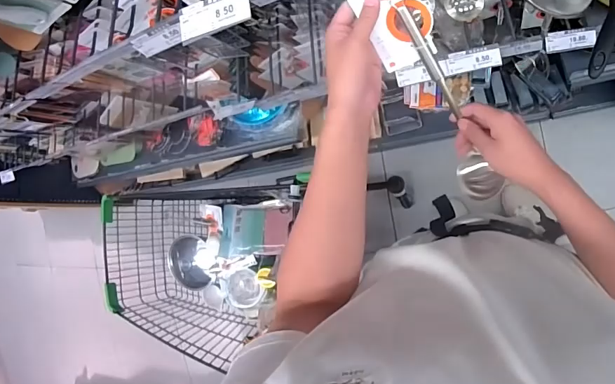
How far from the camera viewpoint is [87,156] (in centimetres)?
175.5

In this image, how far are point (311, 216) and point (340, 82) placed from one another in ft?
0.492

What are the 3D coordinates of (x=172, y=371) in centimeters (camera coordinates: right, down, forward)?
(-83.9, 103.2, 227.8)

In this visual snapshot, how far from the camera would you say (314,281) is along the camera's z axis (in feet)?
1.526

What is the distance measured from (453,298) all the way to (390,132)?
1156 mm

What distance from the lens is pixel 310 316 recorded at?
441mm

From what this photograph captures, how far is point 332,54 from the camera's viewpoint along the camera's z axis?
0.467 meters

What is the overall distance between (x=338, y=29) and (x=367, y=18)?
1.42 inches

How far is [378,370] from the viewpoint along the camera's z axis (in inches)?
11.13

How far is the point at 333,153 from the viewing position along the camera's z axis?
1.539ft

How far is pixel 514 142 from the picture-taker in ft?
1.451

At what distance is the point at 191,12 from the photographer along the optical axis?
1.544 feet

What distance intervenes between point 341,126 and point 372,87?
0.061m

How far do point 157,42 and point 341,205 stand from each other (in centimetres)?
31.8

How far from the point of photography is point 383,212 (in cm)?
161.7

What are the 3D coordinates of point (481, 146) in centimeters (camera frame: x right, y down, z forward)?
(20.8, -5.3, 48.7)

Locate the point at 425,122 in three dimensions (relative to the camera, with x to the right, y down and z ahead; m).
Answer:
(0.393, -0.232, 1.399)
